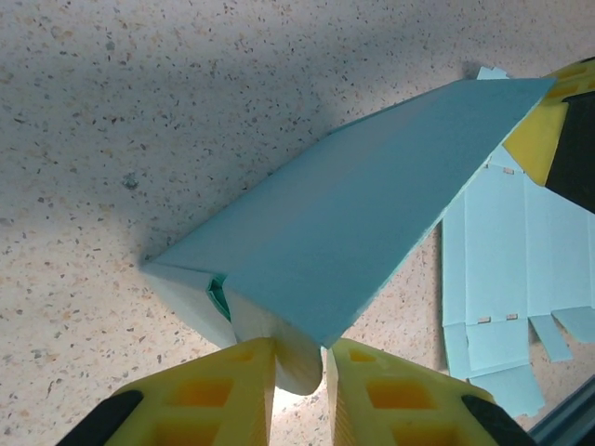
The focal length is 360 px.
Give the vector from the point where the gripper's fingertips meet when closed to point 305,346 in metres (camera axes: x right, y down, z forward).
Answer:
(0.001, -0.006, -0.012)

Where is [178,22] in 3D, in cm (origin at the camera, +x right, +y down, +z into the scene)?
(-6.9, -11.5, 20.6)

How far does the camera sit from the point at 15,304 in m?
0.161

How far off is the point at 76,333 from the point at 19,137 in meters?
0.095

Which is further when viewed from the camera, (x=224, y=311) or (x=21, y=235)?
(x=21, y=235)

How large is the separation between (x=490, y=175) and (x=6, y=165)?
1.207ft

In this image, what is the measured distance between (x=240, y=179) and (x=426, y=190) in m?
0.133

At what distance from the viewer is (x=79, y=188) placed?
0.177 m

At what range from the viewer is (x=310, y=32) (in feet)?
0.828

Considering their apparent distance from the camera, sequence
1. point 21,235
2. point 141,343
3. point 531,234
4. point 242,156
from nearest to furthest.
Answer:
point 21,235 → point 141,343 → point 242,156 → point 531,234

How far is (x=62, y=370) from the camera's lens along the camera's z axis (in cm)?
16.8

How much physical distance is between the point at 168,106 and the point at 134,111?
0.061 feet

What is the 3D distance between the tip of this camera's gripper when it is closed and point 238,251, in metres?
0.042

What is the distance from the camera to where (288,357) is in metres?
0.093

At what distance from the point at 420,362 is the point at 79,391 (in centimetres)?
23.4

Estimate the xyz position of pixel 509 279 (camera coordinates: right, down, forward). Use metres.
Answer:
(0.208, 0.056, 0.351)

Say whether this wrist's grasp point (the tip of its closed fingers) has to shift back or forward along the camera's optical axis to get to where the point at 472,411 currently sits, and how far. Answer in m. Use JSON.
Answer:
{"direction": "back", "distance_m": 0.035}

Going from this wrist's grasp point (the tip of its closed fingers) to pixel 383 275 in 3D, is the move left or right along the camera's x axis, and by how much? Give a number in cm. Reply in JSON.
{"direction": "right", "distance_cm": 1.9}

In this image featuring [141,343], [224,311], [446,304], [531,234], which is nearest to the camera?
[224,311]

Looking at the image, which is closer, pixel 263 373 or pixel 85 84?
pixel 263 373

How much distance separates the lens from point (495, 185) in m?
0.351

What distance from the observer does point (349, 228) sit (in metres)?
0.105

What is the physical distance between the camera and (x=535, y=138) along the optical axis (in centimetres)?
14.1

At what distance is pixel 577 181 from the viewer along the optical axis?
5.40 inches

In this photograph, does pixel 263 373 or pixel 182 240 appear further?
pixel 182 240

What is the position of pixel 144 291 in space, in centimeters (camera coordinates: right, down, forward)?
(-8.0, 3.6, 18.8)

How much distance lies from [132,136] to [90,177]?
0.030 m
